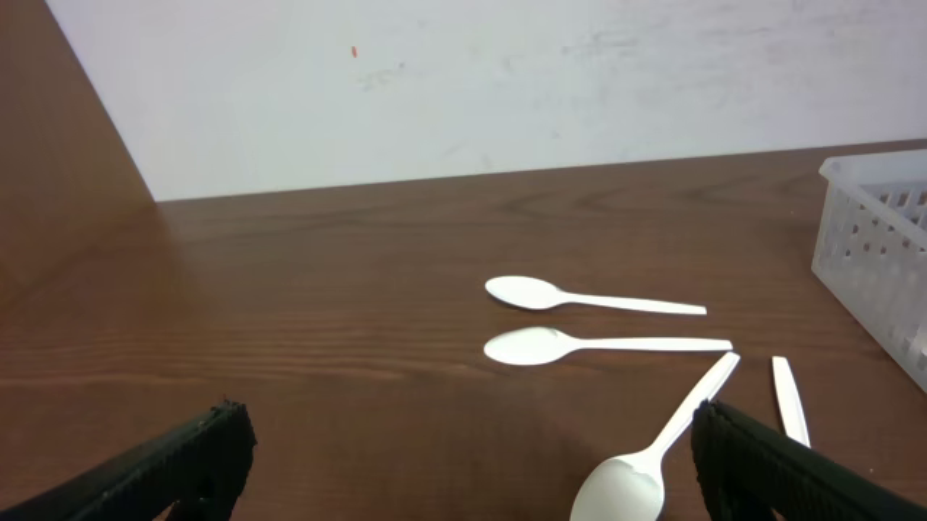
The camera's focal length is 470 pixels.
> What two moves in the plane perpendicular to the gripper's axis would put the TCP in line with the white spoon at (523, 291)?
right 4.6 cm, down 11.9 cm
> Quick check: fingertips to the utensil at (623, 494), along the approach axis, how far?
approx. 9.3 cm
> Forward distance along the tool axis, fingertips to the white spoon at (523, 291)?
approx. 26.4 cm
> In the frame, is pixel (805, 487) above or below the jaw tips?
below
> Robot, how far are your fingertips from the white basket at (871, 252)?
approx. 33.0 cm
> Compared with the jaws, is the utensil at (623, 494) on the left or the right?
right
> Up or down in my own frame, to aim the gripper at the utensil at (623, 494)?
down
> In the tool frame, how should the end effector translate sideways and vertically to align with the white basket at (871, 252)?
right 25.8 cm, down 5.3 cm
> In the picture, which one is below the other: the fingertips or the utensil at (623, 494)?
the utensil at (623, 494)
